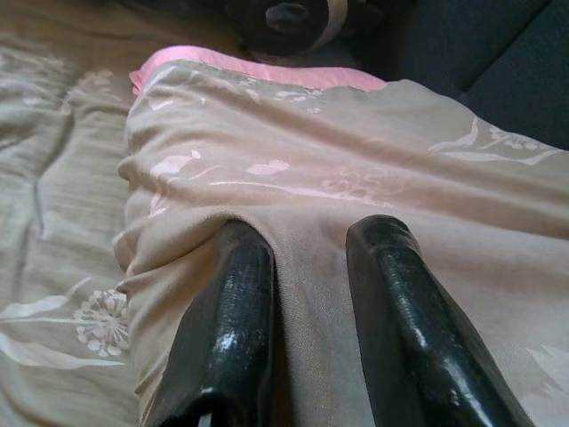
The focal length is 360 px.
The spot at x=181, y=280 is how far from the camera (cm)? 12.6 cm
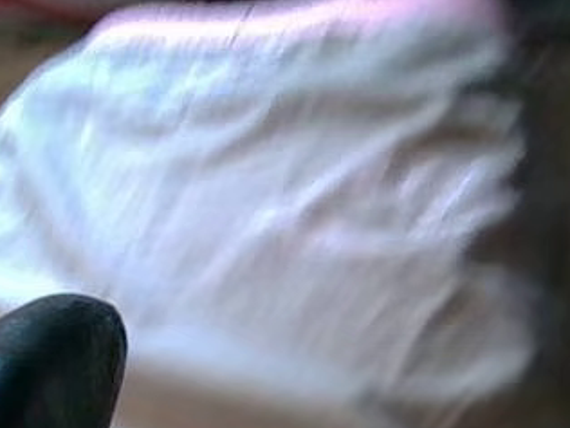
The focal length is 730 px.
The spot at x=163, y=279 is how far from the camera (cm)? 36.2 cm
